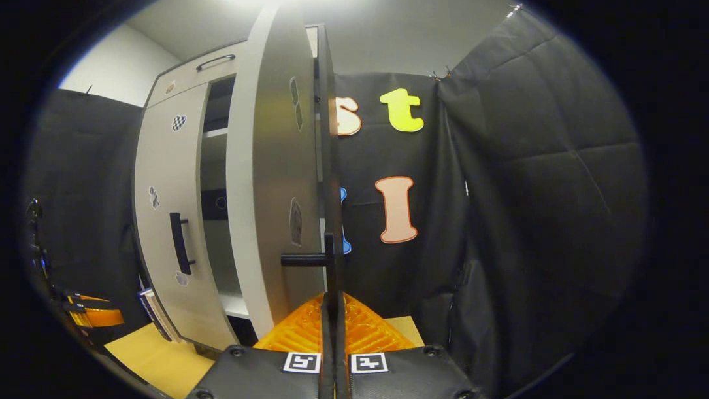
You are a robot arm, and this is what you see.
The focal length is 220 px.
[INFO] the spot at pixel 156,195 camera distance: 12.7 inches
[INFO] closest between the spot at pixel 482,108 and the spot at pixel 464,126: the spot at pixel 482,108
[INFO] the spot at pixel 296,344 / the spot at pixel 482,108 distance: 36.7 inches
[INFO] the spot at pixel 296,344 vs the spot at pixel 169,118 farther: the spot at pixel 169,118
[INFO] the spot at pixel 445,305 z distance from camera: 33.0 inches
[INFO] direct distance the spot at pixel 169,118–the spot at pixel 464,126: 42.4 inches
